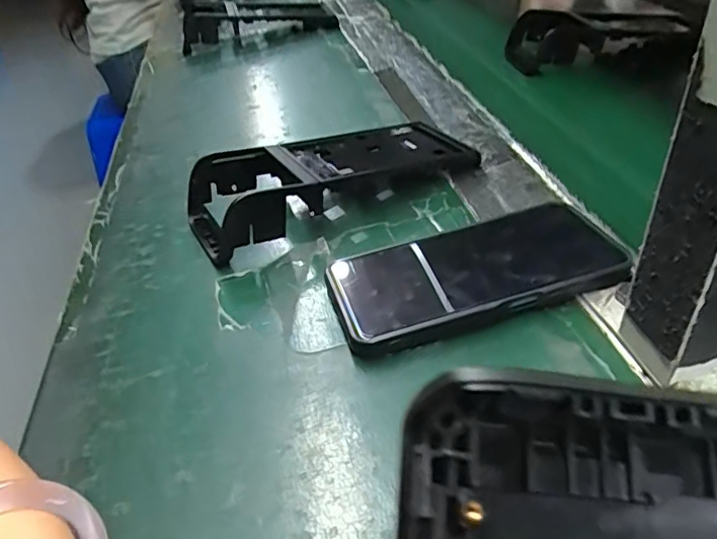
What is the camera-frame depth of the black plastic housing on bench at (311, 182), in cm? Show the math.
Edge pixels: (207, 256), (476, 150)
Physical size parallel to the image plane: about 21.5 cm
Size in pixels = sqrt((476 - 207)^2 + (256 - 150)^2) = 289 px
Focal length: about 580 px
Depth = focal length * physical size / size in pixels = 580 * 21.5 / 289 = 43.1 cm
